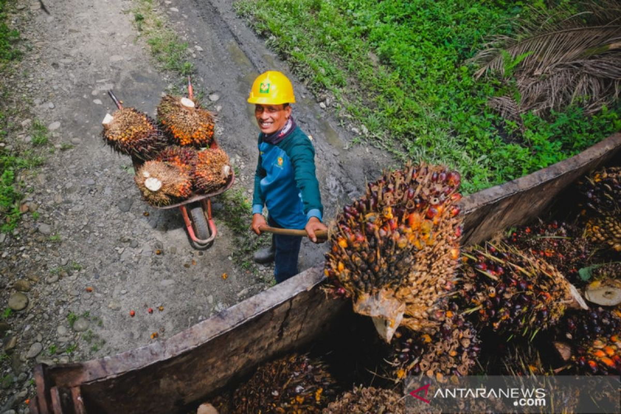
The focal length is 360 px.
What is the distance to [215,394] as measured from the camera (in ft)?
7.38

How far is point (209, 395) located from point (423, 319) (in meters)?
1.39

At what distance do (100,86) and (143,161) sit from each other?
244 cm

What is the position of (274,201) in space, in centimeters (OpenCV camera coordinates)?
(-28, -4, 277)

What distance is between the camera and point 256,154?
445 cm

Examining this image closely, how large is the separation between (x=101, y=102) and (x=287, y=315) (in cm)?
419

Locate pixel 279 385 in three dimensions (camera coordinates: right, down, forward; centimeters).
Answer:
(-20, 114, 228)

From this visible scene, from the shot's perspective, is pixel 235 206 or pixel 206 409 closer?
pixel 206 409

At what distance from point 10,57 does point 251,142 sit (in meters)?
3.58

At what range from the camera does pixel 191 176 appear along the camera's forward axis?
9.96ft

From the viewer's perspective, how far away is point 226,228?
3.83 meters

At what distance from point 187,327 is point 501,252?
2694 millimetres

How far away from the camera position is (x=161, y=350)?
5.64ft

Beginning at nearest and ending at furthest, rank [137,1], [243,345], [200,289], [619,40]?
[243,345], [200,289], [619,40], [137,1]

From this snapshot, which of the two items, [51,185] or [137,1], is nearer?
[51,185]

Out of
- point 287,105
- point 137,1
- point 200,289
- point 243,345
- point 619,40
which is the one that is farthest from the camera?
point 137,1

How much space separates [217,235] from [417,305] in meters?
2.53

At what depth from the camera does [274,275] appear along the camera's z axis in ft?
11.1

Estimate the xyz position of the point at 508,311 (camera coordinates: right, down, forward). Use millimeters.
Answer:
(1320, 693, 2377)

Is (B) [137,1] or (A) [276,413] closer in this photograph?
(A) [276,413]

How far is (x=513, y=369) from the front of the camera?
250 cm

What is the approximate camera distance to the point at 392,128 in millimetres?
4855

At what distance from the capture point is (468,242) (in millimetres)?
2893
